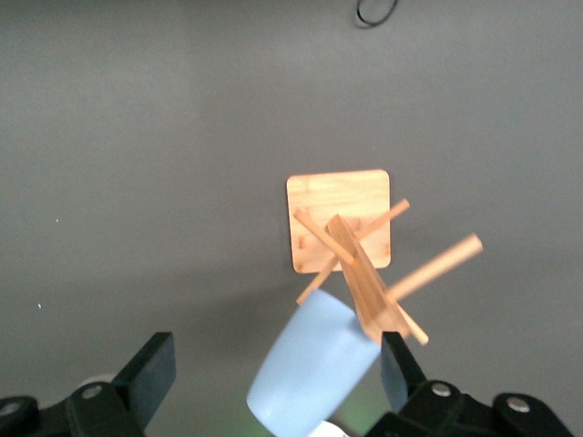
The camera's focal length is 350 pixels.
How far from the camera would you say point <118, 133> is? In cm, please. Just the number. 54.2
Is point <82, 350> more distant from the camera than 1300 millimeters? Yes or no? no
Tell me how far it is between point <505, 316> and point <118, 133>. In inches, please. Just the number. 28.0
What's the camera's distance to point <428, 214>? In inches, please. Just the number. 22.4
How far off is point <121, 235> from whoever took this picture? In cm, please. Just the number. 57.8
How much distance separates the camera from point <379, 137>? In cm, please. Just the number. 54.3
